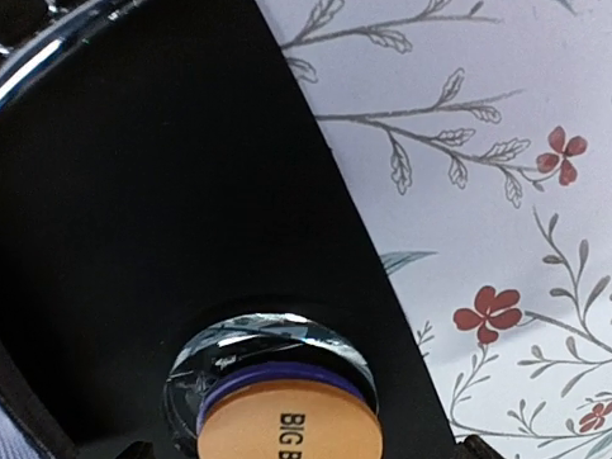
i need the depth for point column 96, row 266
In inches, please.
3.9
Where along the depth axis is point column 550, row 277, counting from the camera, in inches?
4.1
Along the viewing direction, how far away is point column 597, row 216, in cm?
10.0
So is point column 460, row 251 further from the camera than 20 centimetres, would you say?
Nope.
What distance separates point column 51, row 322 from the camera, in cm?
10.5
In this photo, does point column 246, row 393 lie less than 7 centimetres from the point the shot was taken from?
Nope.
